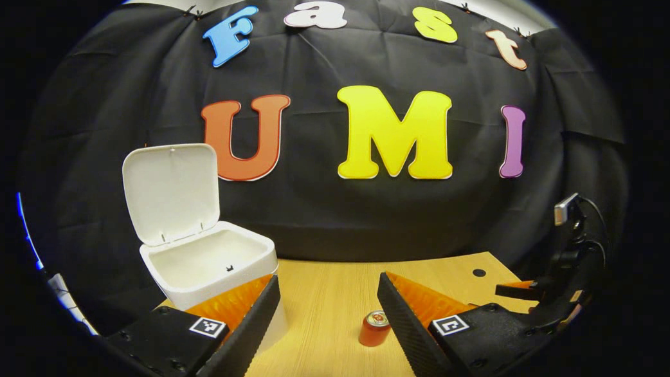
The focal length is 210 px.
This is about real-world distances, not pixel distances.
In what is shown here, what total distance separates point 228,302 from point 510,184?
862mm

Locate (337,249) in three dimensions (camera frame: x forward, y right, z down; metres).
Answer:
(0.668, 0.008, 0.236)

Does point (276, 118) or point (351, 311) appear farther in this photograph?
point (276, 118)

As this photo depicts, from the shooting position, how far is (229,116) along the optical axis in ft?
1.88

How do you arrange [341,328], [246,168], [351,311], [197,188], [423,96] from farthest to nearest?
[246,168] > [423,96] > [351,311] > [341,328] > [197,188]

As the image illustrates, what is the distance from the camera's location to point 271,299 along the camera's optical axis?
11.4 cm

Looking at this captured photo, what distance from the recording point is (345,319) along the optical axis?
1.385 feet

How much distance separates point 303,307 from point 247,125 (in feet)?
2.07

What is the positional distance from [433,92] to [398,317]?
0.66 meters

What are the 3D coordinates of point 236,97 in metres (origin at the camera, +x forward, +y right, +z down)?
(0.566, -0.327, -0.345)

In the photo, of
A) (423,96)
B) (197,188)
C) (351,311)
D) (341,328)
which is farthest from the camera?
(423,96)

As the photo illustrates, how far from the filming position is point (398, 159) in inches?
22.13

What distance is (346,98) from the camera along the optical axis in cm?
54.3

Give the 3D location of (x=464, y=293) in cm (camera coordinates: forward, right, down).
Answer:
(46.1, 39.9, 36.1)

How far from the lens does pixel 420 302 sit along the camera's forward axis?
0.09 meters

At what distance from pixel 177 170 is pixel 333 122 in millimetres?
428

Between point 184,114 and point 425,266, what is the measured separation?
3.542ft

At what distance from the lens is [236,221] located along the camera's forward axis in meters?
0.64

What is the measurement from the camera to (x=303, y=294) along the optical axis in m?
0.52

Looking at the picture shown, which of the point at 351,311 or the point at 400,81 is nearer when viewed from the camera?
the point at 351,311

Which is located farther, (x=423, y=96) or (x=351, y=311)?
(x=423, y=96)

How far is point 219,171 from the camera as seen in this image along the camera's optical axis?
602mm

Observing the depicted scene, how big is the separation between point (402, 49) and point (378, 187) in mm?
540
